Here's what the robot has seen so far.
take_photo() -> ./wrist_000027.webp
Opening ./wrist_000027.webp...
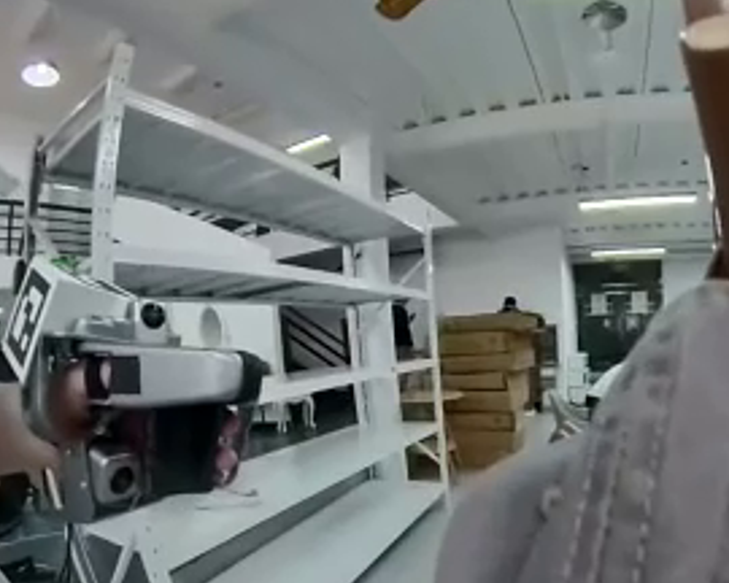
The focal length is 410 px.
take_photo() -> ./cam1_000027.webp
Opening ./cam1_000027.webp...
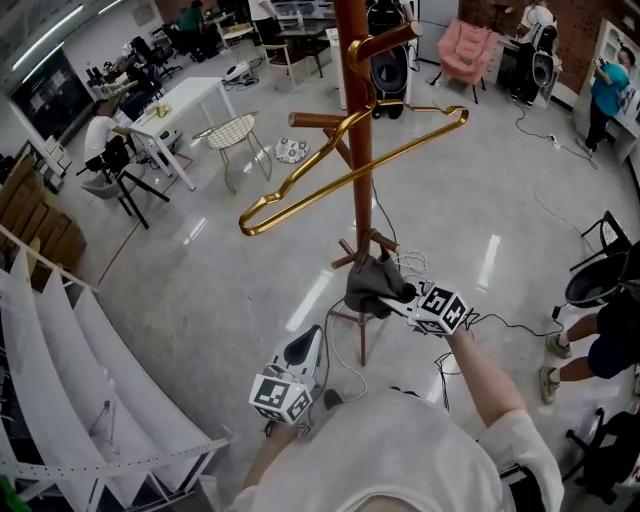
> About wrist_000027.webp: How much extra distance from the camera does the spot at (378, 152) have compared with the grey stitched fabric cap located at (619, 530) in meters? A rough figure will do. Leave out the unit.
3.2
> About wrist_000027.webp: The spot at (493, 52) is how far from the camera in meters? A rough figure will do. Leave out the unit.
2.5
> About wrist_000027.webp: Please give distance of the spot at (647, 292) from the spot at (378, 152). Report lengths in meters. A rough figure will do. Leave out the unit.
3.7
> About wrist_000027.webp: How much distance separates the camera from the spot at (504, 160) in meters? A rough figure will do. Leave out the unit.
3.9
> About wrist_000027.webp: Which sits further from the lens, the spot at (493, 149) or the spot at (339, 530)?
spot at (493, 149)
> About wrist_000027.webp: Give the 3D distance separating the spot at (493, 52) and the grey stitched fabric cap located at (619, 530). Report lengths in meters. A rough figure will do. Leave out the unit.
3.0
